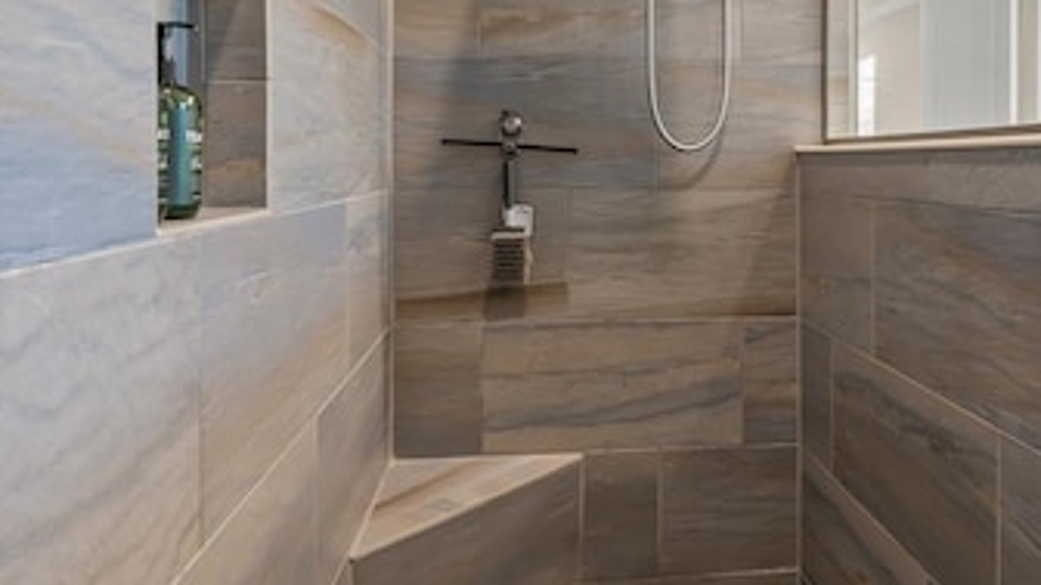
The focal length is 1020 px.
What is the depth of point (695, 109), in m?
1.89
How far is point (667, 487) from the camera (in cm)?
186.5
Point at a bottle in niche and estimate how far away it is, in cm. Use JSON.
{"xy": [178, 122], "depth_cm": 91.2}
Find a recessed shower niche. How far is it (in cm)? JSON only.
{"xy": [221, 29], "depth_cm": 104.3}
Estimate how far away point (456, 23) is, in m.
1.83
